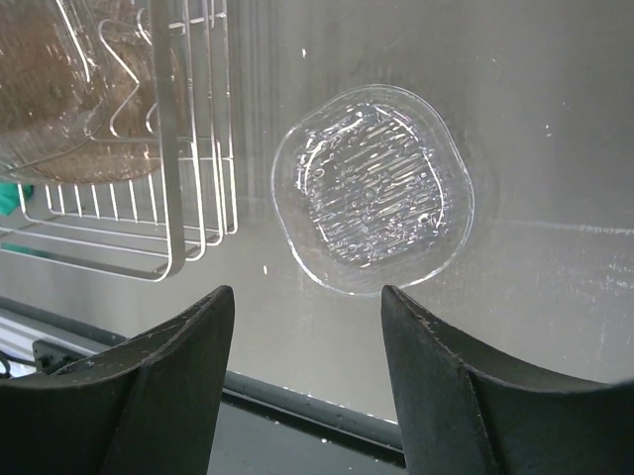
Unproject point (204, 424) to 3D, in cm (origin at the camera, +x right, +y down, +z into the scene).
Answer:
(-3.2, 5.2, 10.8)

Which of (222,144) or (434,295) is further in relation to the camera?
(222,144)

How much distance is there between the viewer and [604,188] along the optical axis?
230mm

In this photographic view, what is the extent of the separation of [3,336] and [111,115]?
1.848ft

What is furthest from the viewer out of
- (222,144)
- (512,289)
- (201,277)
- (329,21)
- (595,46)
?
(201,277)

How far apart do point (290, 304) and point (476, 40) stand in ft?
0.818

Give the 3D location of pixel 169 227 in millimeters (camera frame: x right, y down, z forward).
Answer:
(-94, -9, 248)

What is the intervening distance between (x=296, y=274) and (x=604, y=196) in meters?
0.229

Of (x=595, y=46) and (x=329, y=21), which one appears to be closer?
(x=595, y=46)

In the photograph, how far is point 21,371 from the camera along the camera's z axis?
61.4cm

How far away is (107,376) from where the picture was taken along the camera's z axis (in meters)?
0.065

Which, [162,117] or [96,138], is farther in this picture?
[96,138]

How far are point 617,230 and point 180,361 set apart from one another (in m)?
0.258

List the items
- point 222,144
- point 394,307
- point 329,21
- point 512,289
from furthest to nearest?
point 222,144 > point 329,21 > point 512,289 > point 394,307

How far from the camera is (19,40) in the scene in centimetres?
25.6

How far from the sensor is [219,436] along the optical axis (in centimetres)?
43.0

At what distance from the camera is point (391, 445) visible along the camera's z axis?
34.0 centimetres

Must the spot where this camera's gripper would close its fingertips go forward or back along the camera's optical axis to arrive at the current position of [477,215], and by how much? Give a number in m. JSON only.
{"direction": "forward", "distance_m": 0.116}

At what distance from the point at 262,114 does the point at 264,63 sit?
0.131ft

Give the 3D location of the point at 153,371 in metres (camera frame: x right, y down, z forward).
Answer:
(-0.031, 0.025, 0.073)

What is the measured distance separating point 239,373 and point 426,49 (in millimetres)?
342

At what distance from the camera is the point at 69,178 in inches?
11.36

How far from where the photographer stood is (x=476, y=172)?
26.0 cm

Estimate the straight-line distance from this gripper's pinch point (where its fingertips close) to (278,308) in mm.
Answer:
219

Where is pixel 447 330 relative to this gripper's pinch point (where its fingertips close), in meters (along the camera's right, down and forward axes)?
(0.037, 0.003, -0.049)

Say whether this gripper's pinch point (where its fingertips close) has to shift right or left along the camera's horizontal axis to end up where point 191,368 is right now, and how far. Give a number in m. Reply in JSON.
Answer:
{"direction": "left", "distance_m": 0.027}

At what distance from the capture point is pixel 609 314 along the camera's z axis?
241mm
